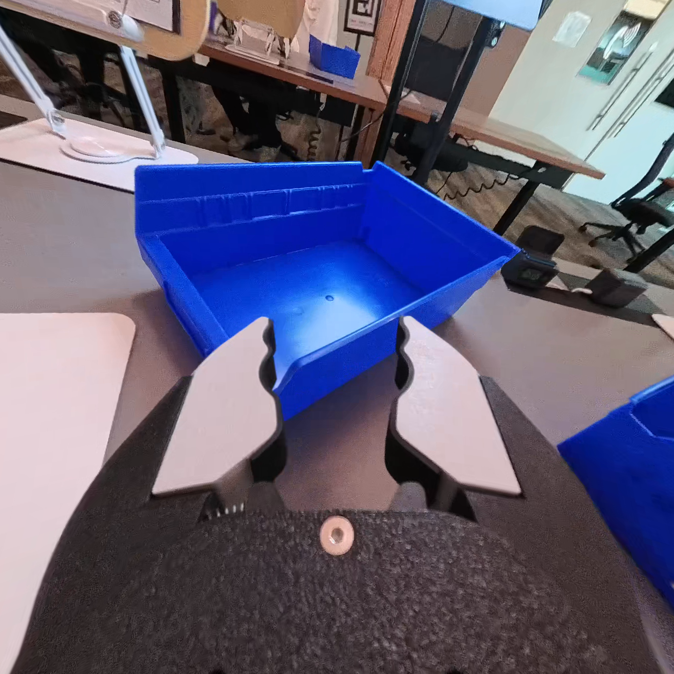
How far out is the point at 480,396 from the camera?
0.083 m

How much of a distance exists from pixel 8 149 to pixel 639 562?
31.63 inches

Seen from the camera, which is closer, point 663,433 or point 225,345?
point 225,345

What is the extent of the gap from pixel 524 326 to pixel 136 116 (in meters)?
2.197

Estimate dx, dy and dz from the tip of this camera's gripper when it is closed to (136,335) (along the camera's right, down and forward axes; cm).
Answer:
(-16.7, 0.7, 9.2)

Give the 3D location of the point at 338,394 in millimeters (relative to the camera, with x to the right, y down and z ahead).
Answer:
(1, 50, 245)

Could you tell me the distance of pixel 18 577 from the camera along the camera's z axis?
13.6 centimetres

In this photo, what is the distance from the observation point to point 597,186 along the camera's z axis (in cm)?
429.2

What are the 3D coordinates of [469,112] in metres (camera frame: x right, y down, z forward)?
(0.856, -1.445, 1.822)

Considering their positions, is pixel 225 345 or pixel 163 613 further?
pixel 225 345

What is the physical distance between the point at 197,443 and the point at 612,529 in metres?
0.366

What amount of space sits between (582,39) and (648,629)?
17.684 ft

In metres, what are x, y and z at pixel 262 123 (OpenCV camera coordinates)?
(-0.506, -1.439, 1.908)

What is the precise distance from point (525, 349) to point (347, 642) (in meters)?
0.447

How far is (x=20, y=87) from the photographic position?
216.9cm

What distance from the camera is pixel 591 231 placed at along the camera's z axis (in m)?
3.307

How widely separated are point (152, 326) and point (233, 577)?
251 mm

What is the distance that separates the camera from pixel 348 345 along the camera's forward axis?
6.31 inches

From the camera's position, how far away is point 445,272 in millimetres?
342

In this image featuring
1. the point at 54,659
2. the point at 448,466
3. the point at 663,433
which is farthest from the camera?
the point at 663,433

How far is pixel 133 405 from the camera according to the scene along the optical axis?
20.0 centimetres

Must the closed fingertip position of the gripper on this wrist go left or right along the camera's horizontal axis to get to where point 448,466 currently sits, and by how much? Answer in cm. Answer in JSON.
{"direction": "right", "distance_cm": 2.6}

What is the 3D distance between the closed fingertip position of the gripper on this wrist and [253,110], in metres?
2.262

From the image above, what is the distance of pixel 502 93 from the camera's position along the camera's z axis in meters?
3.635

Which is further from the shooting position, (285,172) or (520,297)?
(520,297)

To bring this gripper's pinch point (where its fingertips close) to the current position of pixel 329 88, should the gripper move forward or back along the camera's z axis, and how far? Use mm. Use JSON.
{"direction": "forward", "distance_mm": 1109}

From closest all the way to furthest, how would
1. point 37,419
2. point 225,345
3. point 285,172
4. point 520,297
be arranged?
point 225,345 → point 37,419 → point 285,172 → point 520,297
